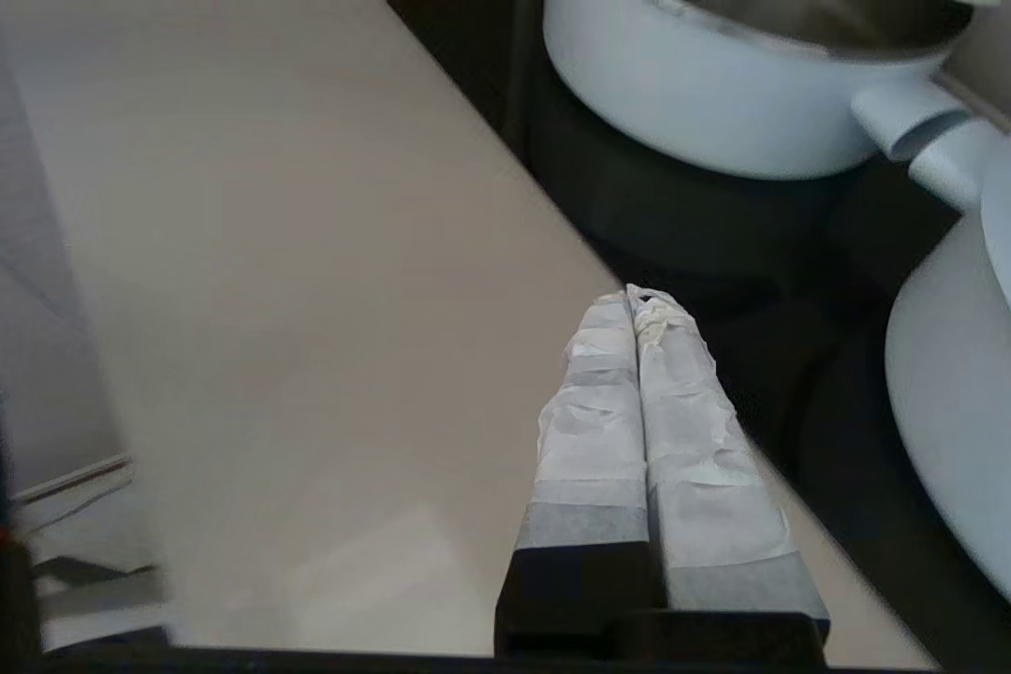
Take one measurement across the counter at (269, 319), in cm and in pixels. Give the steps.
True span ≈ 26.5 cm
Opposite edges: (102, 367), (576, 233)
Span in the image = √((576 - 102)² + (367 - 233)²) = 493 px
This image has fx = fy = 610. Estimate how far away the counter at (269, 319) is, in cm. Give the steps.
Depth = focal length · true span / span in the image = 610 · 26.5 / 493 = 32.8 cm
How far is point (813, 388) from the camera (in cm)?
35.2
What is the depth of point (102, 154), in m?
0.37
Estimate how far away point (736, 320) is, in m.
0.37
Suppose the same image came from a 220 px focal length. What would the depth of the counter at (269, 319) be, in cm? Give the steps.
Depth = focal length · true span / span in the image = 220 · 26.5 / 493 = 11.8 cm
